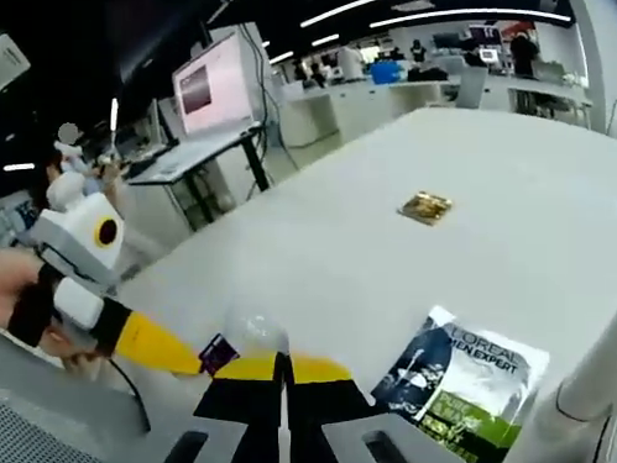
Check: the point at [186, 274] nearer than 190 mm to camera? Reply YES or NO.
NO.
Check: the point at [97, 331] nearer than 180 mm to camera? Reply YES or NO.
YES.
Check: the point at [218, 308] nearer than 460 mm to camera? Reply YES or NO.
YES.
